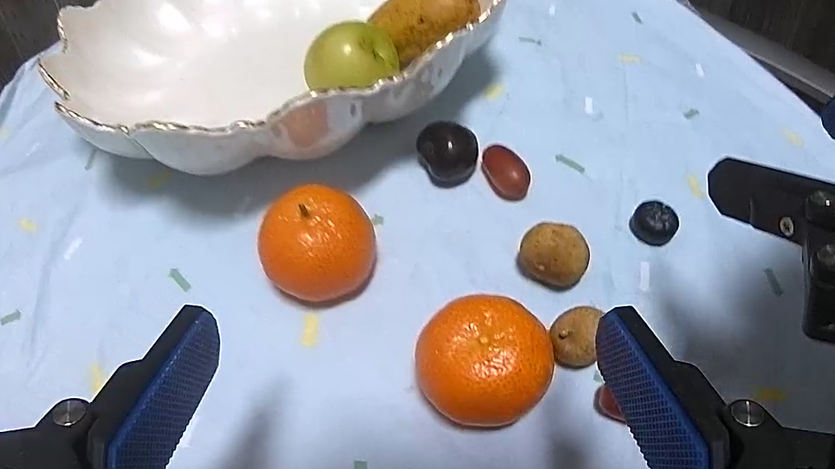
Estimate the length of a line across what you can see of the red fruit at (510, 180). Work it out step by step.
Actual span ~ 2.9 cm
Opposite edges: (492, 144), (520, 200)
Span in the image = sqrt((520 - 492)**2 + (200 - 144)**2) = 63 px
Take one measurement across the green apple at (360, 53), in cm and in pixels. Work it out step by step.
Actual span ~ 4.5 cm
Opposite edges: (304, 60), (395, 50)
Span in the image = sqrt((395 - 304)**2 + (60 - 50)**2) = 92 px
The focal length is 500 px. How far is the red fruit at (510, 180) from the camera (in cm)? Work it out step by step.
Depth = focal length * actual span / span in the image = 500 * 2.9 / 63 = 23.0 cm
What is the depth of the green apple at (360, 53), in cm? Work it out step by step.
Depth = focal length * actual span / span in the image = 500 * 4.5 / 92 = 24.5 cm
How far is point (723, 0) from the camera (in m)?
0.401
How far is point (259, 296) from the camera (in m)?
0.193
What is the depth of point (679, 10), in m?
0.318
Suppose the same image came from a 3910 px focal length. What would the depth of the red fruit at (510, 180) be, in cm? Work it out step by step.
Depth = focal length * actual span / span in the image = 3910 * 2.9 / 63 = 180.0 cm
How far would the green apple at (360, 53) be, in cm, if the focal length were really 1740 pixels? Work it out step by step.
Depth = focal length * actual span / span in the image = 1740 * 4.5 / 92 = 85.1 cm
